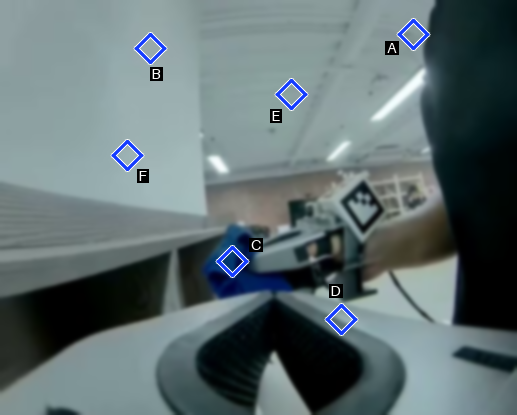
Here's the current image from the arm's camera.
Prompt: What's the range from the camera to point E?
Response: 2466 mm.

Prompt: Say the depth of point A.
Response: 1417 mm.

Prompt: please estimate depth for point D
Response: 61 mm.

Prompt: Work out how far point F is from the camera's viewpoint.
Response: 347 mm.

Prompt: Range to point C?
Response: 214 mm.

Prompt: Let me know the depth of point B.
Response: 422 mm.

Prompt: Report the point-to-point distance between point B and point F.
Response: 332 mm.

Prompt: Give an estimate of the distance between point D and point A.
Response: 2851 mm.

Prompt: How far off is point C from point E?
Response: 2783 mm.

